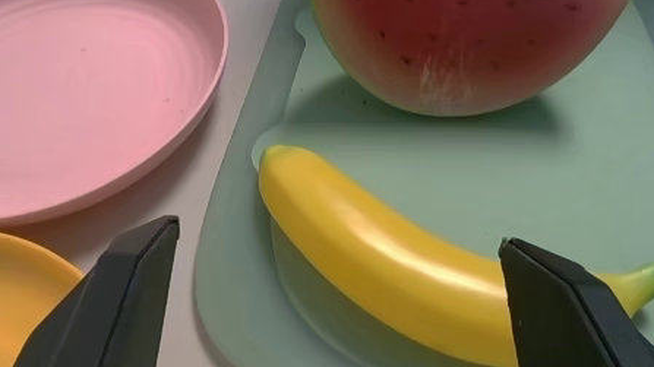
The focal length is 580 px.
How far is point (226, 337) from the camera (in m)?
0.227
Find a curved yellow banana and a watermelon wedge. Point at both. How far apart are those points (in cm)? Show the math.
Curved yellow banana: at (435, 291), depth ≈ 19.5 cm
Watermelon wedge: at (445, 46), depth ≈ 25.0 cm
Gap in the image plane ≈ 10.1 cm
Depth gap = 25.0 − 19.5 = 5.5 cm
Total distance = √(gap in the image plane² + depth gap²) = √(10.1² + 5.5²) = 11.5 cm
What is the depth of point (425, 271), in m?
0.199
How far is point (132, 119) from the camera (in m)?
0.293
